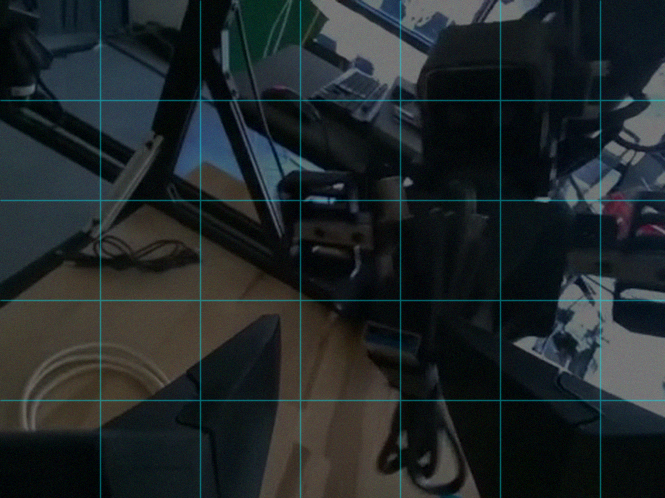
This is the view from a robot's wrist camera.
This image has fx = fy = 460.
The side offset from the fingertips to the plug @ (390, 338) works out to 1.0 cm to the right.
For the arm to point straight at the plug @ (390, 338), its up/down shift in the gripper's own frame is 1.5 cm down.
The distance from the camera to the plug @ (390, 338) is 13.5 cm.
